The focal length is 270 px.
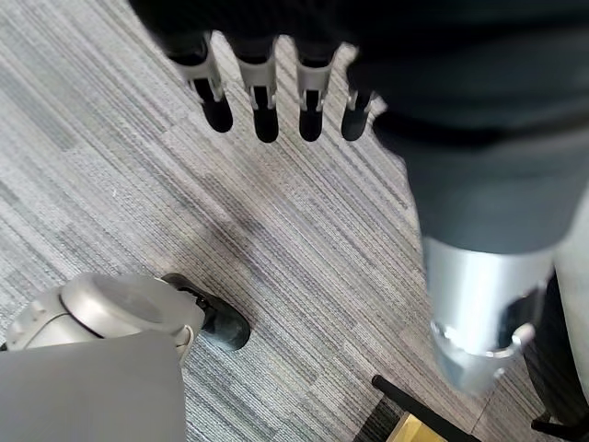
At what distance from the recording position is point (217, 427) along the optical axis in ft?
1.730

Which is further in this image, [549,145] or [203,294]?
[203,294]

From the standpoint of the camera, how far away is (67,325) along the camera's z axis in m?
0.175

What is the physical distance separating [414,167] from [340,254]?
548 millimetres

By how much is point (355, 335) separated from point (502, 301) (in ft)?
1.855

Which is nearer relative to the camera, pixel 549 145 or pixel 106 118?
pixel 549 145

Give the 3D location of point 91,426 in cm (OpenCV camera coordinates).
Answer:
(-8.1, 8.1, 10.5)

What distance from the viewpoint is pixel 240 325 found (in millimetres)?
532

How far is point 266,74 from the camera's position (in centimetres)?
14.4

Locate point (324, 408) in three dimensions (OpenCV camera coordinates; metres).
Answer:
(0.049, 0.394, 0.568)

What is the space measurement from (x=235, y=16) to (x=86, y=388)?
0.498 ft

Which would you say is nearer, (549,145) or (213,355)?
(549,145)

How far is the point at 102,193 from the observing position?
0.519m

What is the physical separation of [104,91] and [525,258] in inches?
27.08

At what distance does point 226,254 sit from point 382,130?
0.524 meters

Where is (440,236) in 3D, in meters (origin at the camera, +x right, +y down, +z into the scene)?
(0.036, 0.005, 0.071)

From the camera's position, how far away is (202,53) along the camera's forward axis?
0.091 m

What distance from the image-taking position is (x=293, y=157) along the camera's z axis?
59.1 cm

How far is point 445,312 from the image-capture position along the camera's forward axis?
9.2 centimetres

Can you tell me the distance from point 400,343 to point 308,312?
0.220 m

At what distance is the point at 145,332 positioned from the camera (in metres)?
0.191
